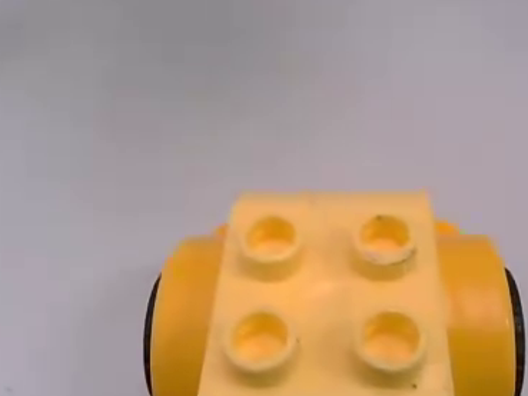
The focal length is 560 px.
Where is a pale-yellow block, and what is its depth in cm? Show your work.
Location: (336, 376)
Opposite edges: (211, 328), (445, 328)
Apparent size = 445 − 211 = 234 px
Real size ≈ 3.1 cm
Depth = focal length × real size ÷ apparent size = 560 × 3.1 ÷ 234 = 7.4 cm
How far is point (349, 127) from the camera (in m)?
0.161
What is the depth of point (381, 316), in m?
0.074
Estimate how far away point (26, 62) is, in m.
0.187
